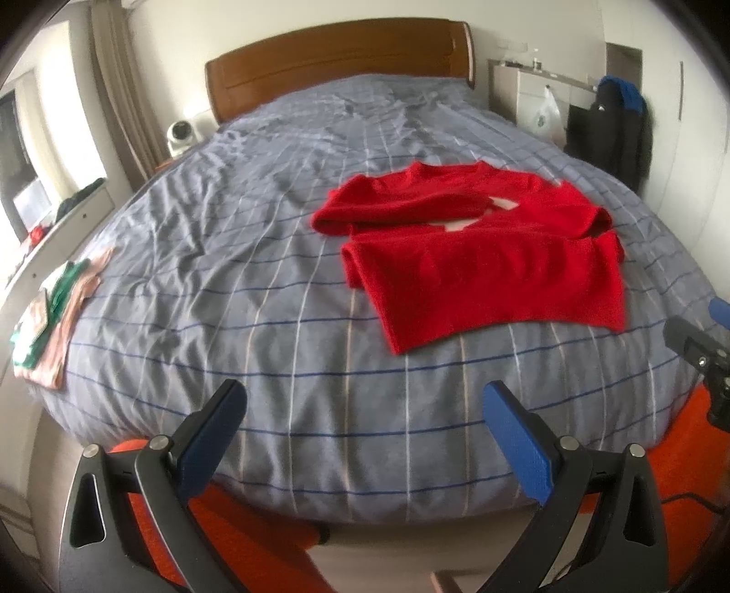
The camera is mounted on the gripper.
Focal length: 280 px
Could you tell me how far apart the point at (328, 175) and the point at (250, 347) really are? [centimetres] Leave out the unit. 39.8
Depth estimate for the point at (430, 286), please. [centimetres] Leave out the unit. 25.8
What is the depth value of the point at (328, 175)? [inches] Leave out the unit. 20.4
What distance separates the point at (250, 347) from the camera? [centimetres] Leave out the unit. 25.6
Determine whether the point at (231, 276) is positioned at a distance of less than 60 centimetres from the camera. yes
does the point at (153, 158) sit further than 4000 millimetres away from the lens no
